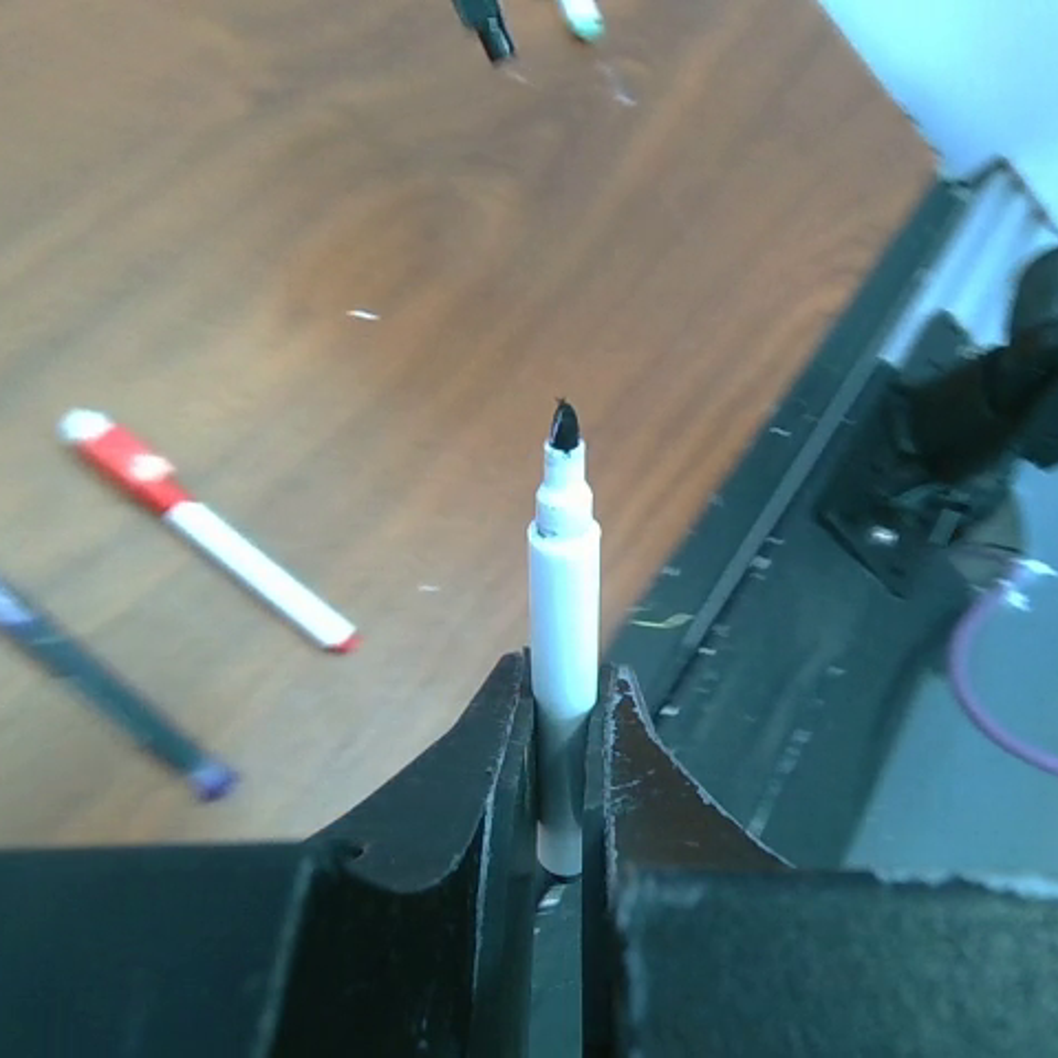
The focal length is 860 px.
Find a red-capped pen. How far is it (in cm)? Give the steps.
Pixel: (109, 446)
Edge pixels: (66, 413), (357, 643)
Apparent size = sqrt((357 - 66)**2 + (643 - 413)**2) = 371 px
Physical size ~ 11.8 cm
Distance from the camera = focal length * physical size / apparent size = 860 * 11.8 / 371 = 27.4 cm
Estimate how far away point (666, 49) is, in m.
0.479
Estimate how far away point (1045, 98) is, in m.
0.603
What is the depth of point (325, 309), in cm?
32.8
